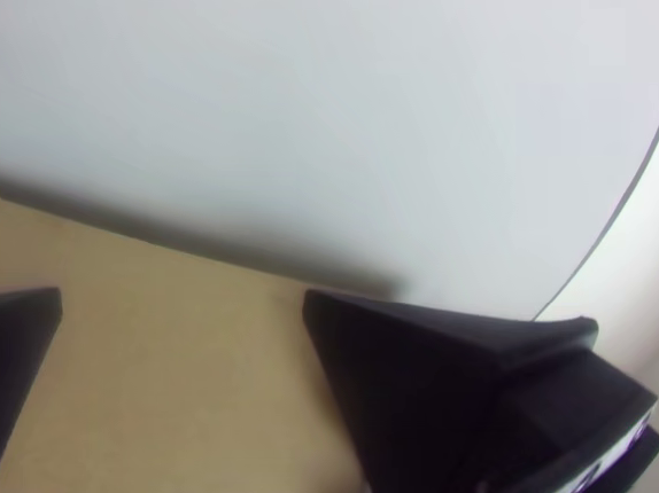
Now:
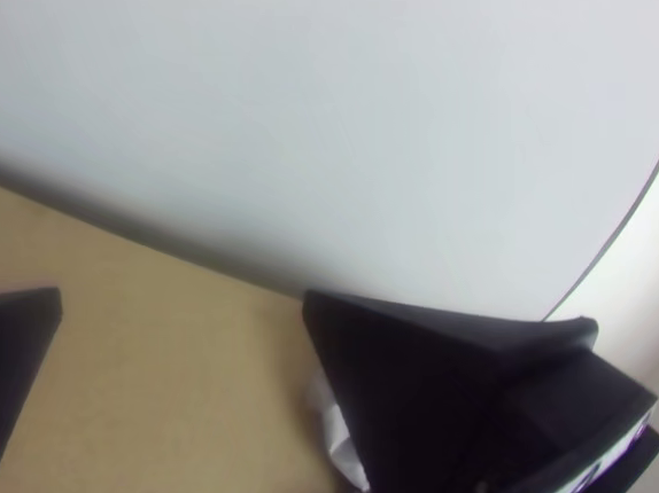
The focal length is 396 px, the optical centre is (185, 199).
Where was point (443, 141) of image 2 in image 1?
[443, 114]
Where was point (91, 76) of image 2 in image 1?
[90, 86]
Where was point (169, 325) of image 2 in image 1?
[185, 319]
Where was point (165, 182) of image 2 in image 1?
[174, 182]
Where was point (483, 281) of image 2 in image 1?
[500, 251]
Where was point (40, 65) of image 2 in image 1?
[41, 81]
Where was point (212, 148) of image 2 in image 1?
[215, 144]
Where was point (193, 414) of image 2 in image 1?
[212, 404]
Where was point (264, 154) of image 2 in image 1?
[266, 144]
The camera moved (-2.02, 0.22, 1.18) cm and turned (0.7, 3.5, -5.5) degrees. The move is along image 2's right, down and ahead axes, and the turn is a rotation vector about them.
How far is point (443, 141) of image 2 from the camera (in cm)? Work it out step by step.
Same point in image 1: (443, 114)
Lens distortion: too large to triangulate
Depth by eye: about 41.4 cm
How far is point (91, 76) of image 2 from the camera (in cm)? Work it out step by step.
Same point in image 1: (90, 86)
Lens distortion: too large to triangulate
Depth by eye: about 49.1 cm
